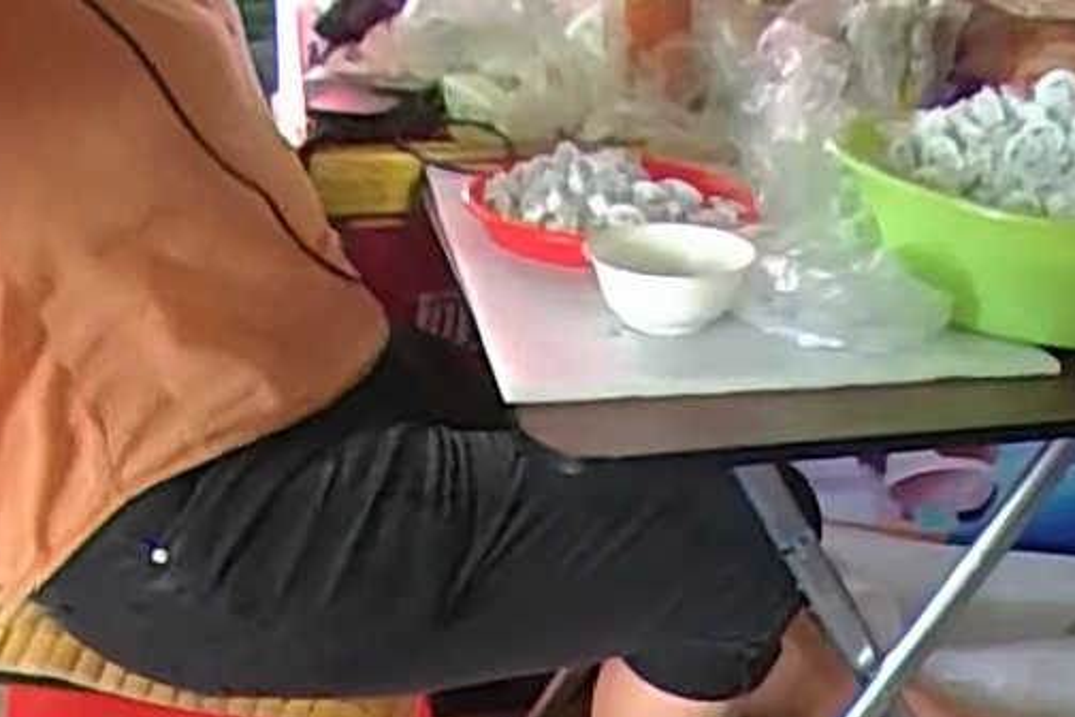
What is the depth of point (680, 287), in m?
0.90
